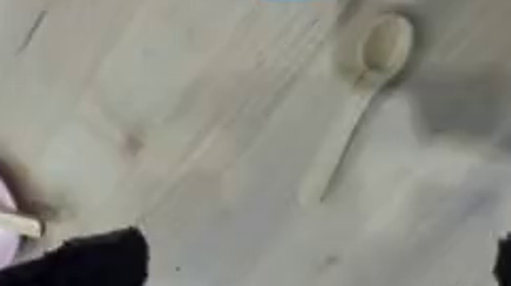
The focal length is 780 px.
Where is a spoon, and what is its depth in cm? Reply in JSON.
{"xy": [391, 37], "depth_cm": 37.3}
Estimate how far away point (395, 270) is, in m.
0.41
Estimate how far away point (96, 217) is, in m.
0.47
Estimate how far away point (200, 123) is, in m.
0.42
